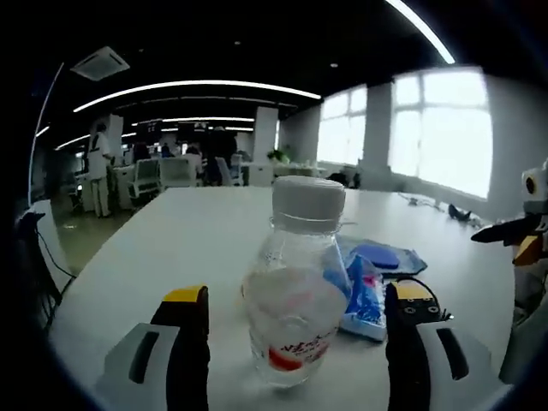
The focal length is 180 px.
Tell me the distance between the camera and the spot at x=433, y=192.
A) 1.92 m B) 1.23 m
A
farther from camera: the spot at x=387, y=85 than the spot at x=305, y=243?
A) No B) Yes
B
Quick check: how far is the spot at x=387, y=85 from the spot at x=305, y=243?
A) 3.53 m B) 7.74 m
A
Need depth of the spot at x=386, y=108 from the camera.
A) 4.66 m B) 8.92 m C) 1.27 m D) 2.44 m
D
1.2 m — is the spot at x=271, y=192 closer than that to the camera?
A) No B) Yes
B
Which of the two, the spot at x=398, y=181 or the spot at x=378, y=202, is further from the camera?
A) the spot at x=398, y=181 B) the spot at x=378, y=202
A
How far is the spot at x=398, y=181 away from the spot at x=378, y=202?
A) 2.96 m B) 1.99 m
B
